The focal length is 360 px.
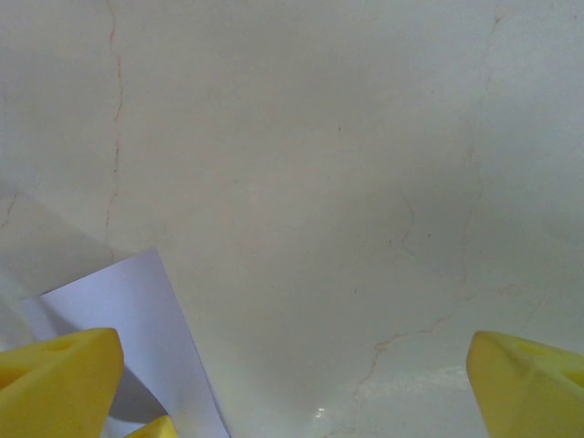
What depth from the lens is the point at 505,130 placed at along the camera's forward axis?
0.108 metres

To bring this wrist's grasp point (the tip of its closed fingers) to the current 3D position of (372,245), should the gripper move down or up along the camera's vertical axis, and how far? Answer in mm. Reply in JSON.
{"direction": "up", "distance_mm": 23}

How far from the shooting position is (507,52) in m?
0.104

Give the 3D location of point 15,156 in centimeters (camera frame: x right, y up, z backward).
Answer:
(-19.1, 4.4, -24.7)

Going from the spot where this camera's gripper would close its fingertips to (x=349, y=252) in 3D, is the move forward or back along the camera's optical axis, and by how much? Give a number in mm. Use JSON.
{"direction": "forward", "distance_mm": 46}

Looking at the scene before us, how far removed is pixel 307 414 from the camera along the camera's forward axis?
0.167 meters

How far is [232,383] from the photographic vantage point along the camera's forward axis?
7.39 inches

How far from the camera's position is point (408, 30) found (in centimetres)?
11.5

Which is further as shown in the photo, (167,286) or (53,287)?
(53,287)

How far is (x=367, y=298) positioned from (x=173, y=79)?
0.427ft

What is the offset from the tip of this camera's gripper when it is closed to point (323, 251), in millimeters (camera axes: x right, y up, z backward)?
(12, 21, -52)

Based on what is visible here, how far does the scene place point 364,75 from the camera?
124 mm

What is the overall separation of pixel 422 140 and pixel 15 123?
262mm

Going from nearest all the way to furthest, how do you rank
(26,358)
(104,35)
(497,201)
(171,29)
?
(26,358)
(497,201)
(171,29)
(104,35)

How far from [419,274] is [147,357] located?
0.175 m

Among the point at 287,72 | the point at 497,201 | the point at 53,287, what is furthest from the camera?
the point at 53,287

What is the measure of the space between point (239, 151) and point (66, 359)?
4.10 inches

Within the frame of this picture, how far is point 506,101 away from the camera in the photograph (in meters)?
0.106

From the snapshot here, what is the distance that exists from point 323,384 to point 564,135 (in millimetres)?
130

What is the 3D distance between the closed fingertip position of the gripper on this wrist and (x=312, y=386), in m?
0.081

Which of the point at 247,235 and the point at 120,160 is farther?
the point at 120,160

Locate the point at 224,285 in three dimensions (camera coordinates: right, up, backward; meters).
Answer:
(-0.033, -0.032, -0.176)

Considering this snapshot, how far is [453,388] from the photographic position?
13.1 centimetres

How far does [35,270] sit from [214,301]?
176mm

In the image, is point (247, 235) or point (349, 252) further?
point (247, 235)

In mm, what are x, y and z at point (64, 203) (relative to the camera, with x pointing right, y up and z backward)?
(-146, 10, -230)

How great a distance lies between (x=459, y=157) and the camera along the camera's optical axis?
0.378ft
